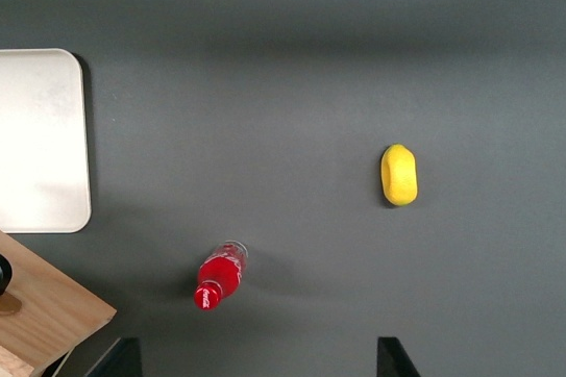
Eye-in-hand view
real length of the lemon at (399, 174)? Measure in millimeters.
86 millimeters
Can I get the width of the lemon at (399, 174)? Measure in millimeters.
48 millimeters
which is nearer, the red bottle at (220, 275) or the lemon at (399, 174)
the red bottle
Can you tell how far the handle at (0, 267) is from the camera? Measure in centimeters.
34.4 centimeters
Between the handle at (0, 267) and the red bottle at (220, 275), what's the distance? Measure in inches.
8.4 inches
